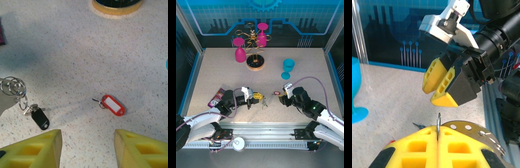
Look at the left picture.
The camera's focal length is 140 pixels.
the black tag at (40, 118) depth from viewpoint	24.5 centimeters.
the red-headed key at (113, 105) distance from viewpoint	25.3 centimeters.
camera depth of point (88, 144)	23.4 centimeters.
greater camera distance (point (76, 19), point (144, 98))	Point (76, 19).
